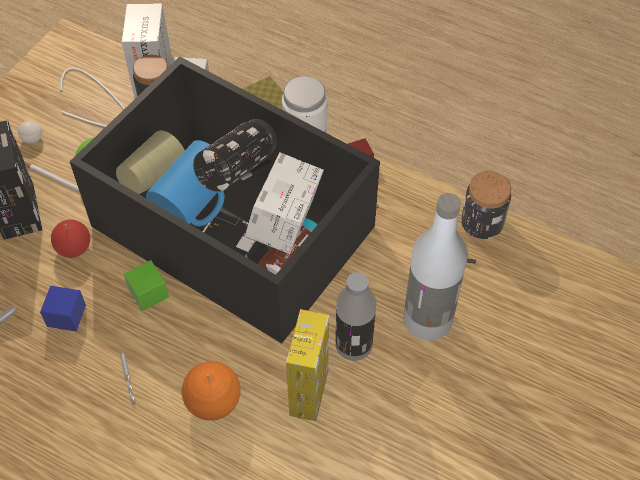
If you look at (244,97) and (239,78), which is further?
(239,78)

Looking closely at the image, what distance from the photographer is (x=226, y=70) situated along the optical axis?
2.706 metres

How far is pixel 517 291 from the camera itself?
1.538 meters

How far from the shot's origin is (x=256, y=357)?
4.838ft

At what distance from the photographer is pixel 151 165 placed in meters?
1.533

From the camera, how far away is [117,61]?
5.951ft

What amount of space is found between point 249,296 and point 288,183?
0.179m

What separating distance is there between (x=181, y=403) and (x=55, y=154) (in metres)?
0.527

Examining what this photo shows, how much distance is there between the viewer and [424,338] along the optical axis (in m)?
1.487

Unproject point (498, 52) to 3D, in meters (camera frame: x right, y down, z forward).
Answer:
(0.496, -0.521, 2.743)

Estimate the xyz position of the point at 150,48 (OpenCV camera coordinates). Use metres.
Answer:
(-0.280, -0.317, 1.634)

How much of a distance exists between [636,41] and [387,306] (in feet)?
5.280

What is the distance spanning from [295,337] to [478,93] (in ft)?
5.001

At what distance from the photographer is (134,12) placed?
5.442 feet

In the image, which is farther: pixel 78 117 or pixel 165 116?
pixel 78 117

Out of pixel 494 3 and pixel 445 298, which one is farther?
pixel 494 3

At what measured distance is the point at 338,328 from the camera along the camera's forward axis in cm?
141.8
